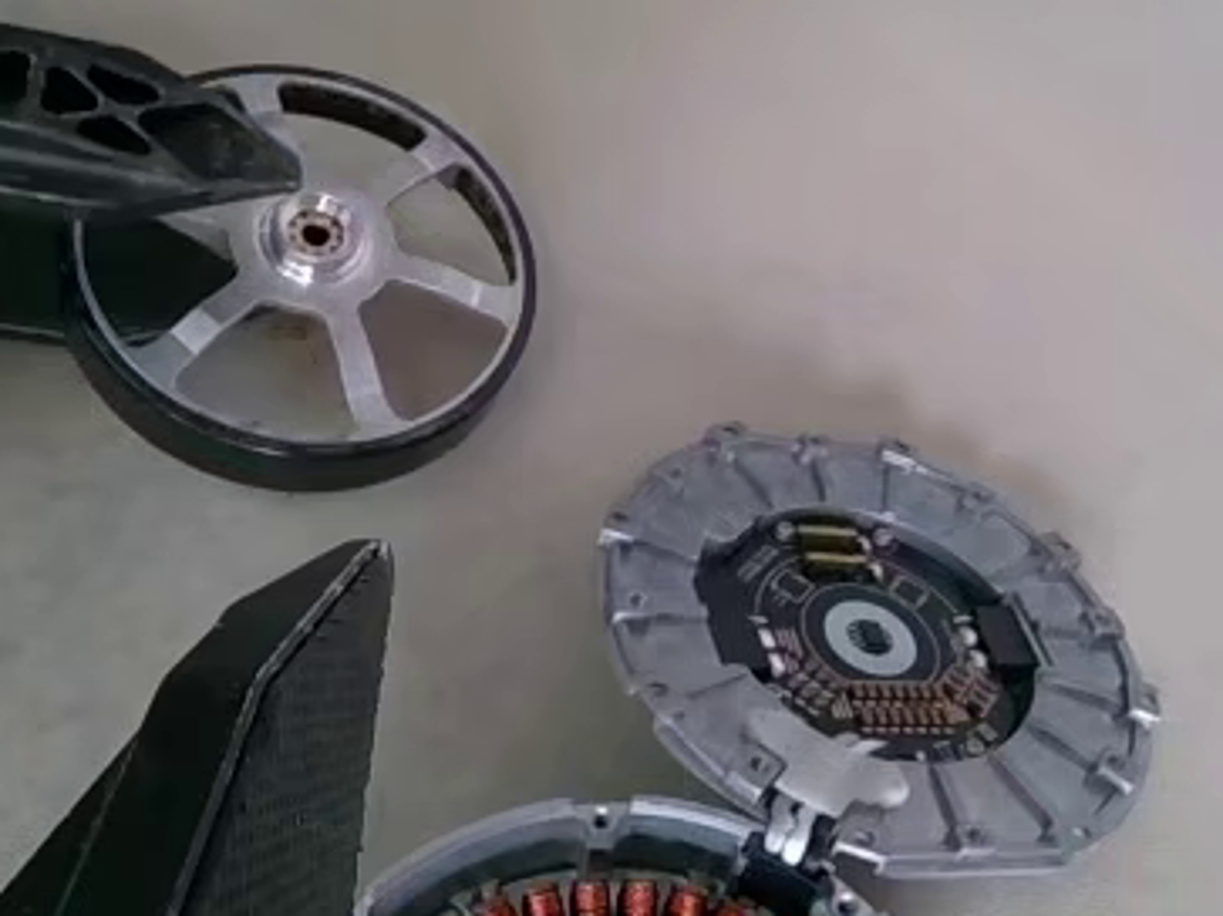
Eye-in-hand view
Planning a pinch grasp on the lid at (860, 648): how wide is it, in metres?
Best guess: 0.088 metres.

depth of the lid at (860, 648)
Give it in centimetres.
20.7 centimetres from the camera.

